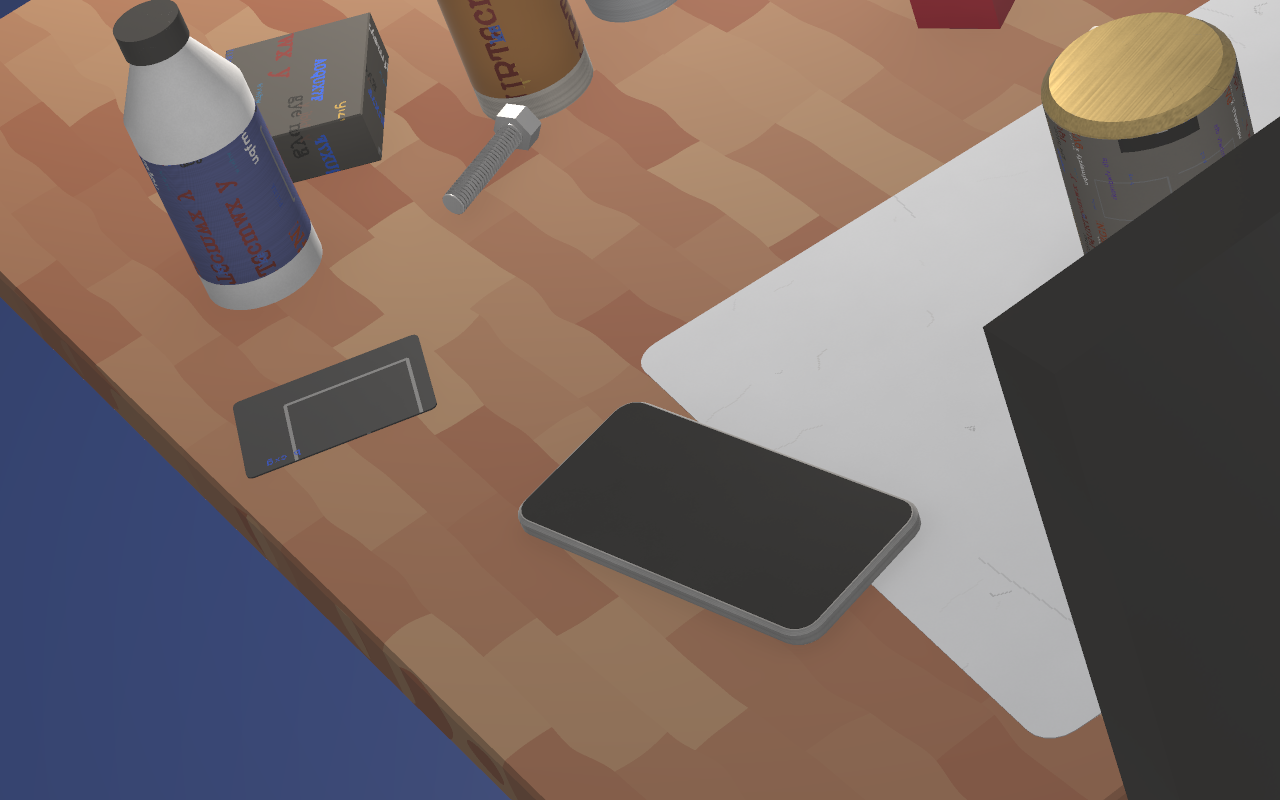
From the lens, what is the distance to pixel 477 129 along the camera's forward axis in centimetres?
156.8

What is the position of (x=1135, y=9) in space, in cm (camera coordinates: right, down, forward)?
(21.7, -17.1, 148.5)

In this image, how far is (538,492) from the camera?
53.09 inches

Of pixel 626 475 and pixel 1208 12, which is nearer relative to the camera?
pixel 626 475

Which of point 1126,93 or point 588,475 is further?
point 588,475

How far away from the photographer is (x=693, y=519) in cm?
130.9

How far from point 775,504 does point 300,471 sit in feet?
0.74

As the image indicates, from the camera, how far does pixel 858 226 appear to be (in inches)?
56.23

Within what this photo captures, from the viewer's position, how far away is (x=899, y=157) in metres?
1.46

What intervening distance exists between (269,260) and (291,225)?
1.8 centimetres

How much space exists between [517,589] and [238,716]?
41.22 inches

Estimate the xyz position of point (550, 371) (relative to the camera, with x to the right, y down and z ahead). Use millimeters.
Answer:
(-38, -12, 1418)

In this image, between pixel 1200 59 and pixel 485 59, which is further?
pixel 485 59

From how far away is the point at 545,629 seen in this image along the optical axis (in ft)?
4.27

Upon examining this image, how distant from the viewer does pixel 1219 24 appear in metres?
1.46

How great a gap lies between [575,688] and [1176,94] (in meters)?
0.31

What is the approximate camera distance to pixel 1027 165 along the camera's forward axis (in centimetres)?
142.5

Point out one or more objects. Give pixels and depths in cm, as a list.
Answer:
- bottle (213, 162): 146.4 cm
- bolt (494, 154): 152.5 cm
